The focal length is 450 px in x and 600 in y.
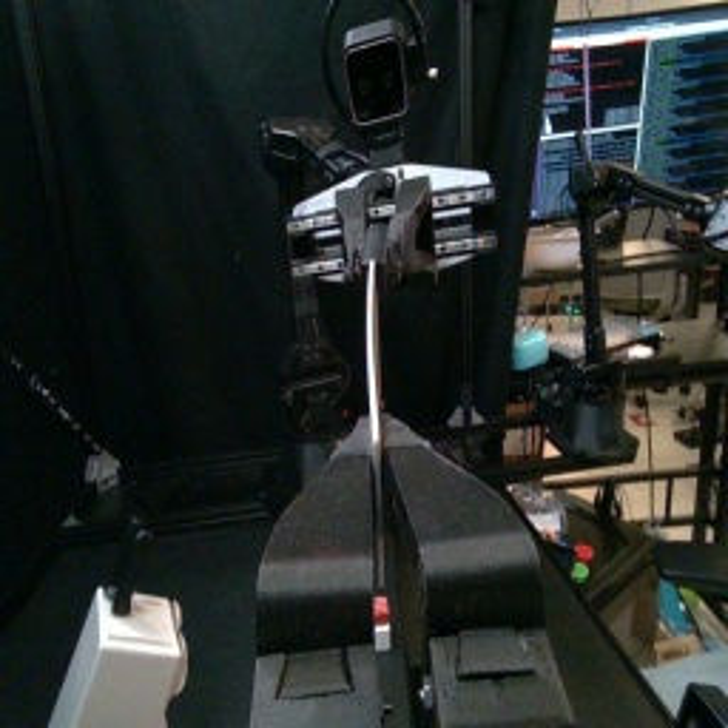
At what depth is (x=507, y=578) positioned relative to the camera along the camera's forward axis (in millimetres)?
72

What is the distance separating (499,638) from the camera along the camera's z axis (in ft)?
0.234

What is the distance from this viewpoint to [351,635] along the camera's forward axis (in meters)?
0.070

